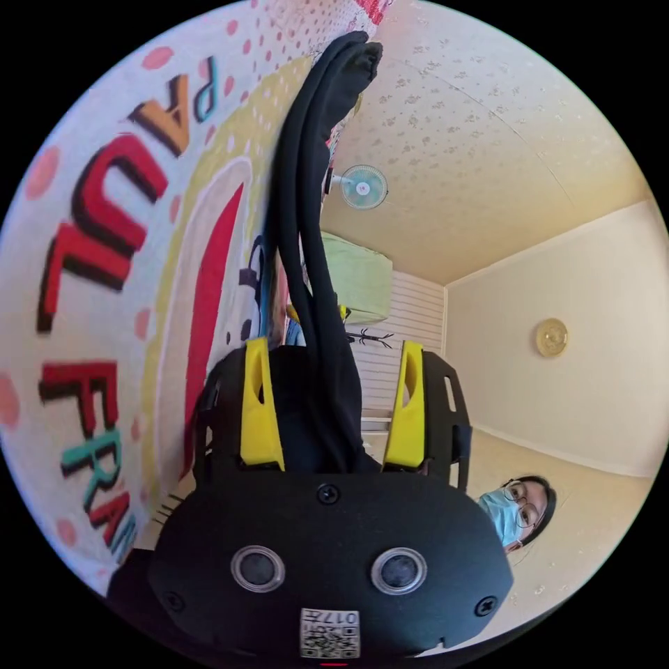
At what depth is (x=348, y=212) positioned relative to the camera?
5.281 feet

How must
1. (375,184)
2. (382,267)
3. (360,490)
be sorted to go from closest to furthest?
(360,490)
(375,184)
(382,267)

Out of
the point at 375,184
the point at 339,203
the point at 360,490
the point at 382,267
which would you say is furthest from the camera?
the point at 382,267

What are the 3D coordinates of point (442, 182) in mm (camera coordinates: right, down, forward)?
(794, -1215, 1074)

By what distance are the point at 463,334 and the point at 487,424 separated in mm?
1204

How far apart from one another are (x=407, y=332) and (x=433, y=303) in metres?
0.662

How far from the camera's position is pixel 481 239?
60.59 inches

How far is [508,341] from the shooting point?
1.641 meters

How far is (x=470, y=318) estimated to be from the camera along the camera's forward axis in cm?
224.6

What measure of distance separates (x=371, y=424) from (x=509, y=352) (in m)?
1.656

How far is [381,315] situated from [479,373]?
141.6cm

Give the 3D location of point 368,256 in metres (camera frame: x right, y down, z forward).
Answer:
(0.361, -1.001, 2.160)

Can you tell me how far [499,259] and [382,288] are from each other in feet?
4.938

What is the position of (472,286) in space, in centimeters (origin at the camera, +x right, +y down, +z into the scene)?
(179.0, -74.0, 220.7)

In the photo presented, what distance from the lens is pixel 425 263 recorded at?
2266mm

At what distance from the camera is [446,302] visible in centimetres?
273.6

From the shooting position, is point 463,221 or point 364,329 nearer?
point 463,221

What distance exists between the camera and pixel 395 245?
6.670ft

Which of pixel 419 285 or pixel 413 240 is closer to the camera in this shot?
pixel 413 240

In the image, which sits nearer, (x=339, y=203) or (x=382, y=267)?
(x=339, y=203)

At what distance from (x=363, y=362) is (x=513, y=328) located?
1802 millimetres

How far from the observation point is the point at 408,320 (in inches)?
101.90

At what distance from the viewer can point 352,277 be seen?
2.095 meters
